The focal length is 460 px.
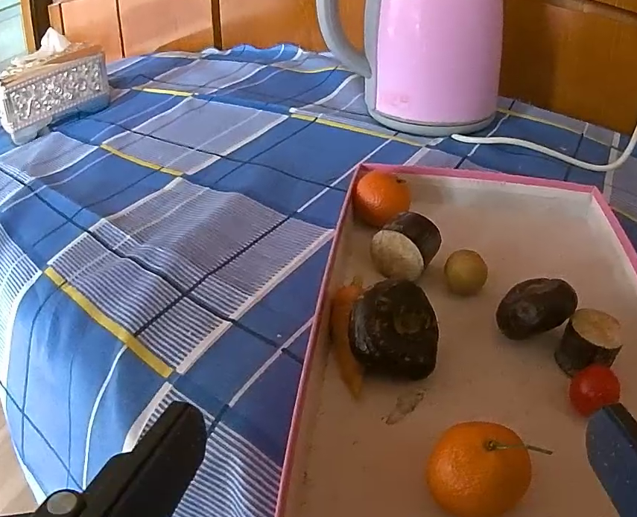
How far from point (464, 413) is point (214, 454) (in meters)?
0.120

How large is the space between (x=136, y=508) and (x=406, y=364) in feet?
0.503

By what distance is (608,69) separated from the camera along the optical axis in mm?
457

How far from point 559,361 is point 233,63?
695mm

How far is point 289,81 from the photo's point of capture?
0.614 metres

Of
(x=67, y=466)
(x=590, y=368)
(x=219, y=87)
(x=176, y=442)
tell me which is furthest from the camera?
(x=219, y=87)

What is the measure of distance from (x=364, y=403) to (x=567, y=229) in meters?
0.213

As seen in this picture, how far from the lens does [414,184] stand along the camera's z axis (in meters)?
0.338

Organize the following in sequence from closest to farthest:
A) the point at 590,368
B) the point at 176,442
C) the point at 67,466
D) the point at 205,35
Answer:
the point at 176,442 < the point at 590,368 < the point at 67,466 < the point at 205,35

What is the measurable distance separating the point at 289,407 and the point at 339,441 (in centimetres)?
3.0

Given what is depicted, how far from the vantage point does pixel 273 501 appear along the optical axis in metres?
0.181

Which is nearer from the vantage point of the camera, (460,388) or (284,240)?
(460,388)

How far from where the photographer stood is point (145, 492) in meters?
0.078

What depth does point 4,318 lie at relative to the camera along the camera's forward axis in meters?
0.304

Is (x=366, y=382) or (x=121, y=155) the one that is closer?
(x=366, y=382)

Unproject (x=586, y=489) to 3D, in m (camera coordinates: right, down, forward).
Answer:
(0.116, 0.105, 0.160)

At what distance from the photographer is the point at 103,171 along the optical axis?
44.2 centimetres

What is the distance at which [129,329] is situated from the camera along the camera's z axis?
0.846ft

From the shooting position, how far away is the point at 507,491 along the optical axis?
0.142m

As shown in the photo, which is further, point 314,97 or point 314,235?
point 314,97

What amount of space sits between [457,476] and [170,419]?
0.353 ft

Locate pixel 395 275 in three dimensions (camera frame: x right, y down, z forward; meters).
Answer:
(0.047, 0.010, 0.274)

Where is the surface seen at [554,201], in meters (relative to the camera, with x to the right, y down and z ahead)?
(0.179, -0.045, 0.315)
